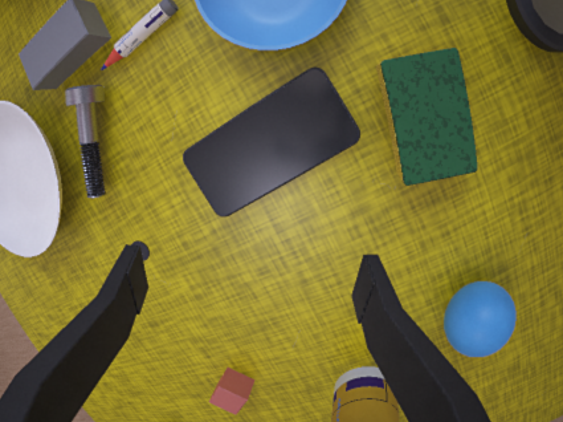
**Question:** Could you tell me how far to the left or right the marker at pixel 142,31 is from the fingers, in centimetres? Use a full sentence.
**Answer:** The side offset from the fingertips to the marker at pixel 142,31 works out to 10 cm to the left.

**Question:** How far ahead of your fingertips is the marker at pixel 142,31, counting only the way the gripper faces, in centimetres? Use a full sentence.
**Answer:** The gripper's remaining advance to be level with the marker at pixel 142,31 is 20 cm.

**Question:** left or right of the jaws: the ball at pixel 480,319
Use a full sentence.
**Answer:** In this image, the ball at pixel 480,319 sits on the gripper's right.

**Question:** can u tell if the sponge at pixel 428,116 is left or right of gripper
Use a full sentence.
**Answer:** Aligning the TCP with the sponge at pixel 428,116 requires a shift to the right.

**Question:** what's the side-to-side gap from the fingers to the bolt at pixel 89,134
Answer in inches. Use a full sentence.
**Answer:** The lateral offset of the bolt at pixel 89,134 from the gripper fingertips is 6 in to the left.

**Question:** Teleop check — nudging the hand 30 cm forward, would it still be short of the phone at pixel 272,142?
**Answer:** no

